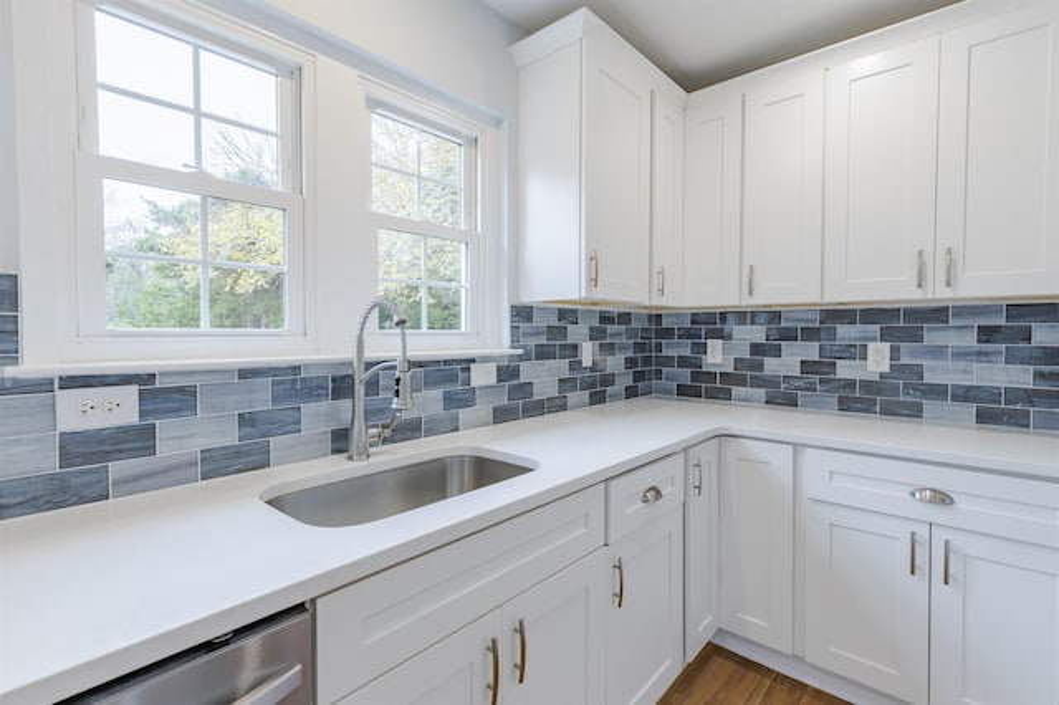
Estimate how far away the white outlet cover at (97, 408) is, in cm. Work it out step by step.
Edge pixels: (55, 412), (139, 406)
Physical size: about 18.1 cm
Size in pixels = sqrt((139 - 55)^2 + (412 - 406)^2) = 84 px
Focal length: about 500 px
Distance from the camera = focal length * physical size / size in pixels = 500 * 18.1 / 84 = 107.7 cm
